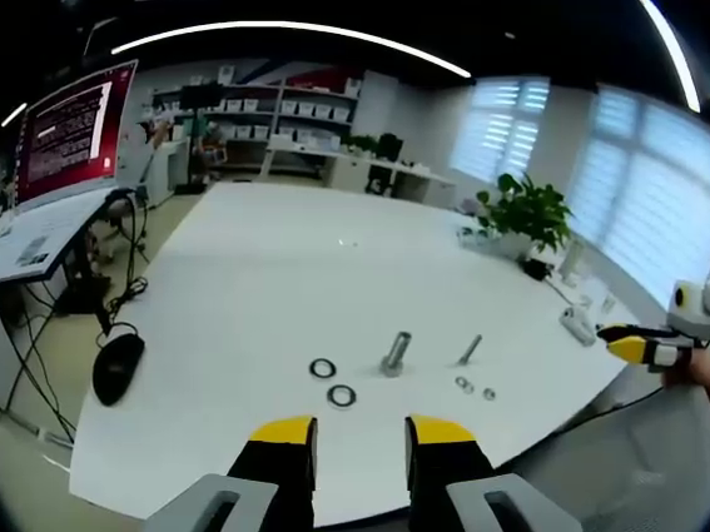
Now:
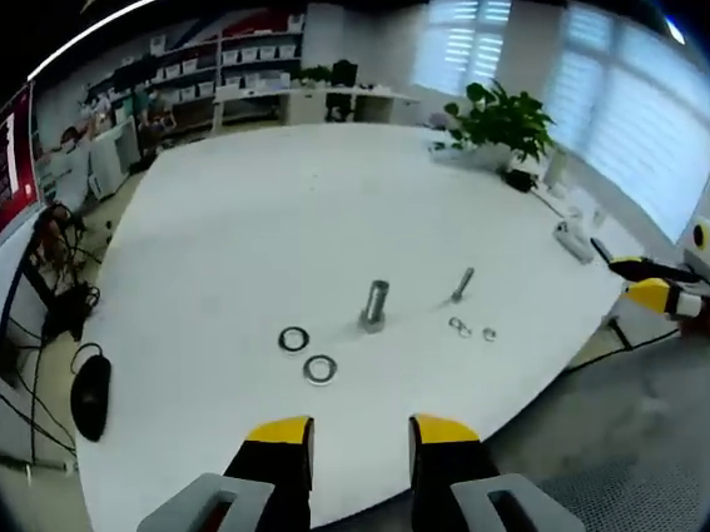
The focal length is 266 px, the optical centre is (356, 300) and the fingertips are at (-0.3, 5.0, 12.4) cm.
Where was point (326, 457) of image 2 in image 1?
[333, 468]
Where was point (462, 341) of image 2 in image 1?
[465, 396]
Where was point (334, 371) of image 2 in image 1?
[353, 400]
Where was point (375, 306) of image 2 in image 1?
[397, 352]
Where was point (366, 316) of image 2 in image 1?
[387, 361]
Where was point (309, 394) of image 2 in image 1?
[329, 414]
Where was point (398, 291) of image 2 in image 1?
[417, 346]
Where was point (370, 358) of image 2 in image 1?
[386, 396]
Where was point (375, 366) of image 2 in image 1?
[389, 402]
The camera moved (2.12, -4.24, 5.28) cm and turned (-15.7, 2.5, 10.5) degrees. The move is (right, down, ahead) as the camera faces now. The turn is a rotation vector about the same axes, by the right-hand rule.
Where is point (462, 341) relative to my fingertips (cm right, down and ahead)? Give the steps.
In image 1: (465, 396)
Lens distortion: too large to triangulate
Depth by eye ≈ 32.2 cm
Right of the camera ≈ 13.8 cm
Down from the camera ≈ 5.3 cm
From the fingertips = (right, down, depth) - fingertips = (13.8, 5.3, 32.2) - (-0.3, 5.0, 12.4) = (14.1, 0.3, 19.8) cm
Between the fingers? no
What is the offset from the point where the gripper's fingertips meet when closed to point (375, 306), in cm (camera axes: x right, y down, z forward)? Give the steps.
In image 1: (397, 352)
Lens distortion: small
With the camera's turn undone = (397, 352) rotated by (15.7, -2.5, -10.5) degrees = (387, 272)
Shift in y = 272 - 306 = -34 px
Pixels from centre = 272 - 300 = -28 px
Depth = (focal length · move down - pixels from centre · move ahead) / shift = (266 · (-4.24) - (-28) · 5.28) / (-34) = (-1127.84 - (-147.84)) / (-34) = -980 / (-34) = 28.8 cm
Right of the camera = (x - centre x) · depth / focal length = (375 - 356) · 28.8 / 266 = 2.1 cm
Down from the camera = (y - centre y) · depth / focal length = (306 - 300) · 28.8 / 266 = 0.6 cm
From the fingertips = (right, down, depth) - fingertips = (2.1, 0.6, 28.8) - (-0.3, 5.0, 12.4) = (2.4, -4.4, 16.4) cm
Between the fingers? no
